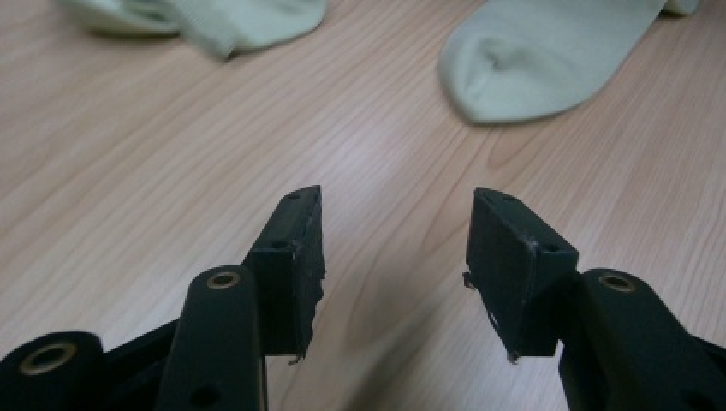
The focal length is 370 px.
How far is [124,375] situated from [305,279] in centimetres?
3.5

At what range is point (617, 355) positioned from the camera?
0.175ft

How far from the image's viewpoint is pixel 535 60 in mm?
177

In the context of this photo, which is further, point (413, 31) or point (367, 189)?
point (413, 31)

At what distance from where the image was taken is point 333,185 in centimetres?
14.3

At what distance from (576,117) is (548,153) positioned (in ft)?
0.09

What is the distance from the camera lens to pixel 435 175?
5.80 inches

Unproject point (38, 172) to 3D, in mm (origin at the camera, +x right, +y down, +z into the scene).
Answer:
(-123, -13, 140)

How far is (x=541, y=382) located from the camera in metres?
0.11

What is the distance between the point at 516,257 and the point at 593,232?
3.16 inches

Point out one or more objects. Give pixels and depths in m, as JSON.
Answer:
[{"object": "bunched sock", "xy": [213, 17], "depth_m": 0.179}]

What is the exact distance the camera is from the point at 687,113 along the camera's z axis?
0.565 ft

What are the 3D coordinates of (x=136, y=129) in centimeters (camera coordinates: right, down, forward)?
(-9.4, -3.2, 15.2)

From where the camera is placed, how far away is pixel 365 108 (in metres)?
0.16

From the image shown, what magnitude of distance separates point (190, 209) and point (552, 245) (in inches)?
4.62

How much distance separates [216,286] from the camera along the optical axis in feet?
0.22

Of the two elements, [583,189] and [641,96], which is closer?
[583,189]

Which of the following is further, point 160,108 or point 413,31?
point 413,31
